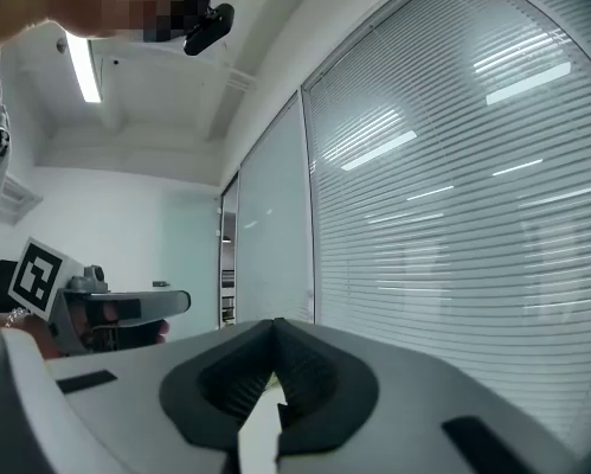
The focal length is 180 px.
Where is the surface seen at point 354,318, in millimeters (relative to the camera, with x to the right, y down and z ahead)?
(225, 299, 628)

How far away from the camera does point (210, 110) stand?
2137mm

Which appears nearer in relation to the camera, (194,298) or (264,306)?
(264,306)

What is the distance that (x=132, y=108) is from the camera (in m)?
1.748

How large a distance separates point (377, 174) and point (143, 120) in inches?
144.84

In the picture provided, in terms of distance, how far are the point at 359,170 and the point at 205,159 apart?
9.550 feet

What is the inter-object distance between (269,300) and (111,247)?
2378 millimetres

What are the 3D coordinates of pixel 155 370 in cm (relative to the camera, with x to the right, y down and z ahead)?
(-4.6, 4.7, 4.1)

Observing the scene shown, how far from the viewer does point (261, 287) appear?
1223mm

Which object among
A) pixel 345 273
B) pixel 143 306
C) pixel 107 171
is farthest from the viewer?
pixel 107 171

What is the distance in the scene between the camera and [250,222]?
1.486 m

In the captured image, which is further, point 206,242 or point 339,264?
point 206,242

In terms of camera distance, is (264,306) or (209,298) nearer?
(264,306)

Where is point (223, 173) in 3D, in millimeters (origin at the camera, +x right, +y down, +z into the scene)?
(-1125, -1012, 2566)

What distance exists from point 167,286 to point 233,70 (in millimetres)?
2919

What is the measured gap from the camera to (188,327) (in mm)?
2062

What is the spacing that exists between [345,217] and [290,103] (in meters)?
0.977

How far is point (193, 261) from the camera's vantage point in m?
2.292

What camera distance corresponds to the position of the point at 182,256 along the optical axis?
221.7 cm

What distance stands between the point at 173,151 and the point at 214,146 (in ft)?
2.466

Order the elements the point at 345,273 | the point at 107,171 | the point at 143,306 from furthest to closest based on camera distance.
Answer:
the point at 107,171 → the point at 345,273 → the point at 143,306

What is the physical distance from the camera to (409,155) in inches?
19.78

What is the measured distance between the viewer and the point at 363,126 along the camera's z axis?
64.4 centimetres
